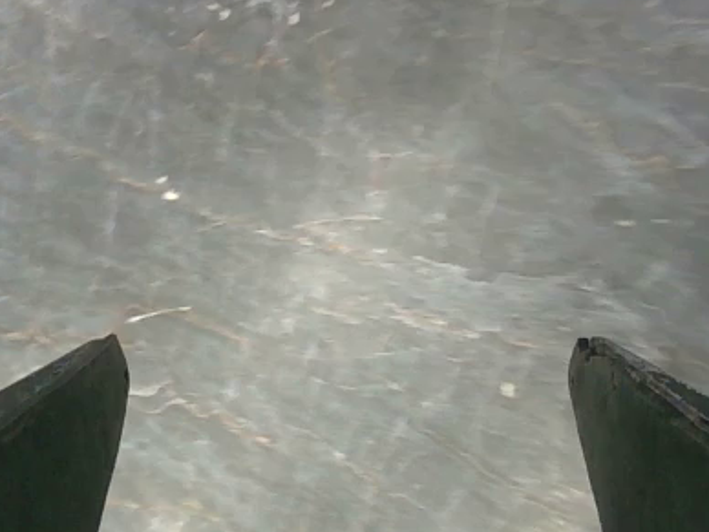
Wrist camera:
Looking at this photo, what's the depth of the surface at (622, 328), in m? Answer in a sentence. The range from the camera to the surface at (622, 328) is 0.281 metres.
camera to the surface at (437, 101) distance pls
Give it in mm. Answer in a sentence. In this image, the depth of the surface at (437, 101) is roughly 294 millimetres.
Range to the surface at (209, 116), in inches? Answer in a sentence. The camera sees the surface at (209, 116) at a depth of 13.0 inches.
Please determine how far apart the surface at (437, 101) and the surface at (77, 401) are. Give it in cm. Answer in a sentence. The surface at (437, 101) and the surface at (77, 401) sit about 20.5 centimetres from each other.
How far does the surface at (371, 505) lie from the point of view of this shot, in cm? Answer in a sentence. The surface at (371, 505) lies at roughly 32.5 centimetres from the camera.
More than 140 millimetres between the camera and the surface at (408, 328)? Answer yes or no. yes
